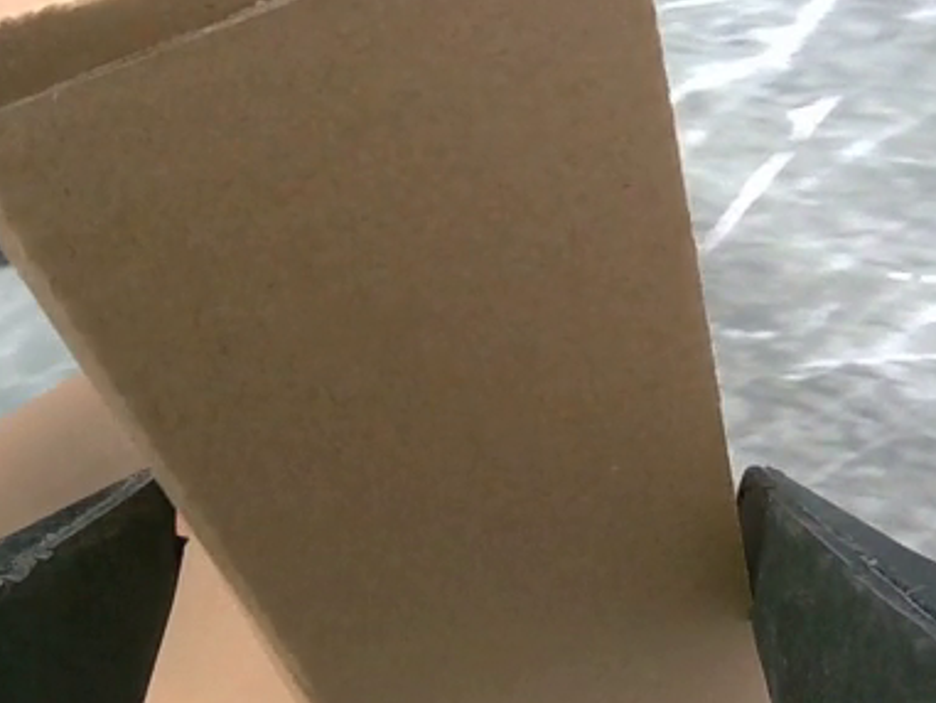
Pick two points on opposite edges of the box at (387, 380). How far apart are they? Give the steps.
Actual span ≈ 6.4 cm
Edges: (184, 512), (681, 190)
Span in pixels = √((681 - 184)² + (512 - 190)²) = 592 px
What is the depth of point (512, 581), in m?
0.124
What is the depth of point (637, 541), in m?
0.128
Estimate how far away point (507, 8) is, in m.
0.089
